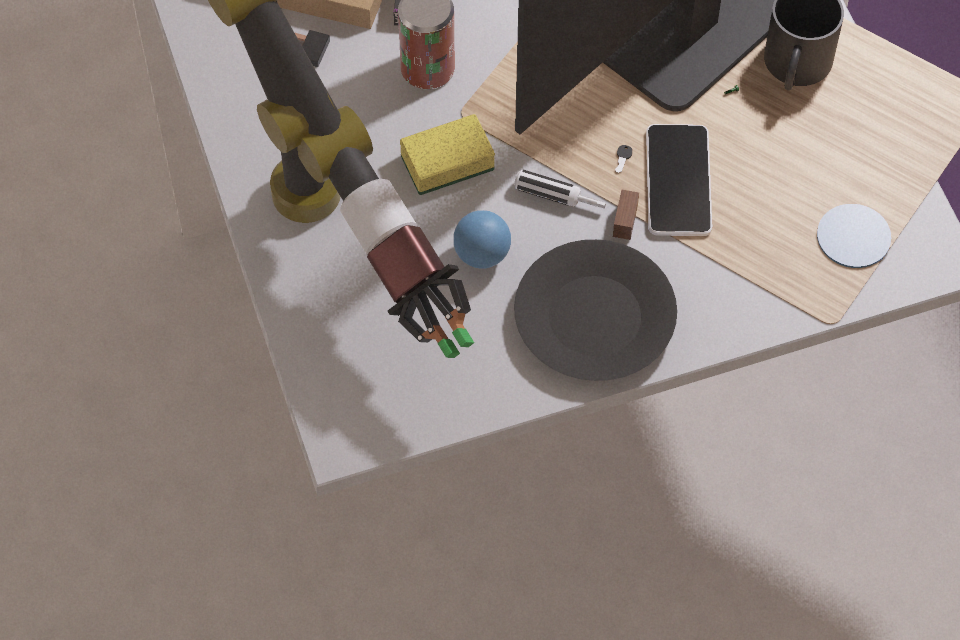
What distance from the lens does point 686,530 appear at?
3.33 meters

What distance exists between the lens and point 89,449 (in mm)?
3390

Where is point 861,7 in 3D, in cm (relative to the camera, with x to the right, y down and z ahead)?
(60.6, -49.7, 361.5)

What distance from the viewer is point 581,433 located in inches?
134.04

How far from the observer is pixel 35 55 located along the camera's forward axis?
374.7 cm

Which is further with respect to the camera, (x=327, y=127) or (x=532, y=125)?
(x=532, y=125)

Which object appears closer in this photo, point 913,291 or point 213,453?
point 913,291

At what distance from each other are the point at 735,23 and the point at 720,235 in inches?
11.86

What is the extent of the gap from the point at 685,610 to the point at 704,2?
96.9 cm

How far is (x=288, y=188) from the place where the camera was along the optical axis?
8.653 feet

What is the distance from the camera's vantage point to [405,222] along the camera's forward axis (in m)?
2.49

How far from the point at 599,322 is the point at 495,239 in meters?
0.15

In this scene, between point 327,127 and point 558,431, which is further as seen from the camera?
point 558,431

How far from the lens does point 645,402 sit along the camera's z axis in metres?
3.43

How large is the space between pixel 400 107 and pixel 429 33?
124 mm

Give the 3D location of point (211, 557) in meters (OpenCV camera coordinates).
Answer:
(-0.390, 0.345, 3.304)

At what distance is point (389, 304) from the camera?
102.54 inches
